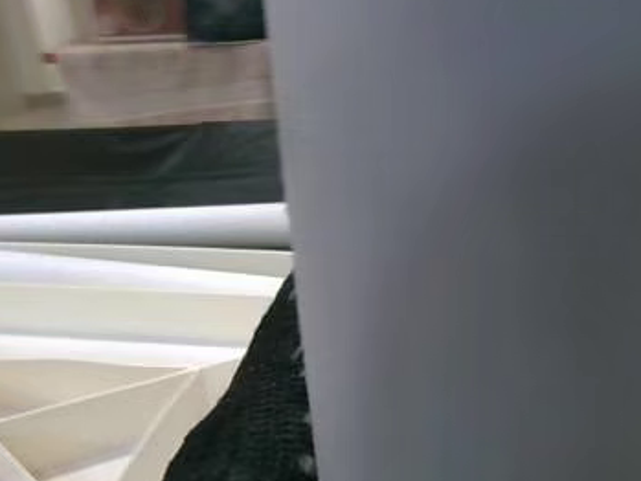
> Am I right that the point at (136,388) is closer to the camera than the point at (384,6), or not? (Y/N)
N
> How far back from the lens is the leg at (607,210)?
The depth is 4.7 centimeters.
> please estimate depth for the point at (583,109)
Depth: 4.5 centimeters.
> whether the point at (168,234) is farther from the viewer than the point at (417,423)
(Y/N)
Y
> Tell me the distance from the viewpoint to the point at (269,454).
Its depth is about 6.2 centimeters.
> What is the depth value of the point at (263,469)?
6.2 centimeters.
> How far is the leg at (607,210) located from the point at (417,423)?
I get 2.3 centimeters.
